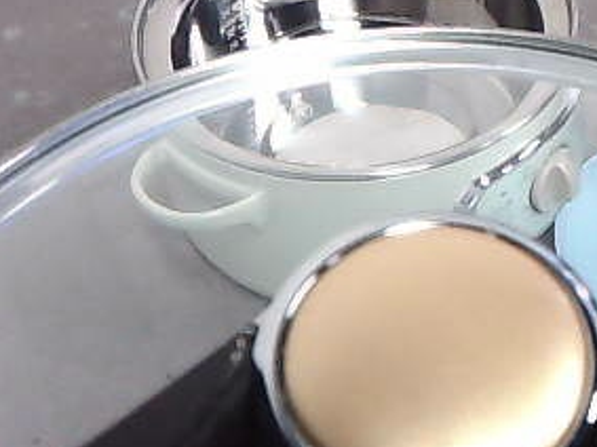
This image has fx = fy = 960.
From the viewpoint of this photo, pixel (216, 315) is fifty-three centimetres away.
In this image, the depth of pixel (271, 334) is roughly eleven centimetres.
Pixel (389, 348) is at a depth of eleven centimetres.
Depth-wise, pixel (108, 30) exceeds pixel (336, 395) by sixty-three centimetres.
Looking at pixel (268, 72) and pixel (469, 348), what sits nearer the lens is pixel (469, 348).
